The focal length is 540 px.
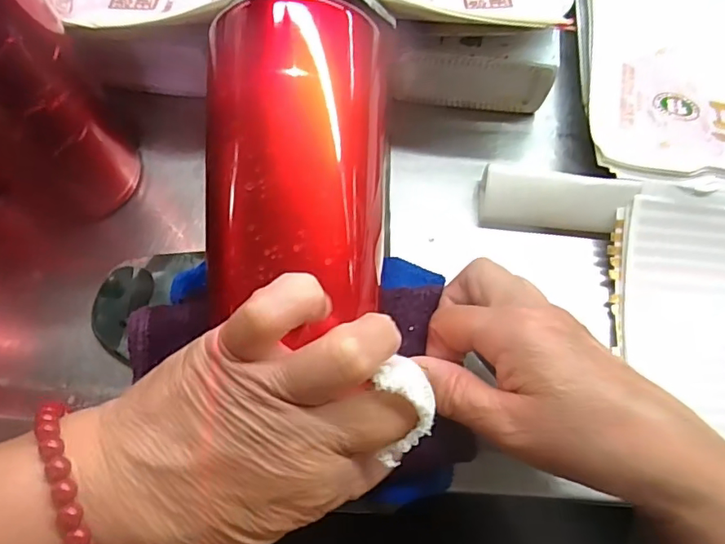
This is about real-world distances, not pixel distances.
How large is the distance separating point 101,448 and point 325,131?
0.154 metres

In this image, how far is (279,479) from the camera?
7.05 inches

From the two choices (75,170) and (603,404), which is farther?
(75,170)

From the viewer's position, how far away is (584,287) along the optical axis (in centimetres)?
35.8

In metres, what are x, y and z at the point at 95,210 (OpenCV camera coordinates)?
(-0.177, -0.040, 0.351)

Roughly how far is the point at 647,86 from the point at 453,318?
0.804ft

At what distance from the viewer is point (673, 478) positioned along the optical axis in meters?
0.191

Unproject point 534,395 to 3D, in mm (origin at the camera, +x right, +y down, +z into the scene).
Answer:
(67, 48, 210)

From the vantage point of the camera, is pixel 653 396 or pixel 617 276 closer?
pixel 653 396

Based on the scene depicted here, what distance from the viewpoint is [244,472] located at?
180 mm

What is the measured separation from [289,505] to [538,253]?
0.855ft

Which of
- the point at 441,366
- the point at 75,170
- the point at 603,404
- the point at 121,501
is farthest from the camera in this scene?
the point at 75,170

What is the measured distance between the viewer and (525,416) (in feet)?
0.688

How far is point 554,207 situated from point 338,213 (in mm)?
170

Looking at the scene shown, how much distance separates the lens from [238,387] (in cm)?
18.0

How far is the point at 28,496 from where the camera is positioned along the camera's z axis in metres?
0.167

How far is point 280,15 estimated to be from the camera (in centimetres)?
24.2

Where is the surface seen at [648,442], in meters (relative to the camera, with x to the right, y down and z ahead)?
(0.103, 0.061, 0.195)

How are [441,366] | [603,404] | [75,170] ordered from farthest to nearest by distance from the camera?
[75,170] > [441,366] > [603,404]

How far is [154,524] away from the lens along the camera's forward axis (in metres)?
0.179

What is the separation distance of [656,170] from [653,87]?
0.249ft

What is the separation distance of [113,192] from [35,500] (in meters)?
0.228

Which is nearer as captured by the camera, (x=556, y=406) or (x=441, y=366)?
(x=556, y=406)
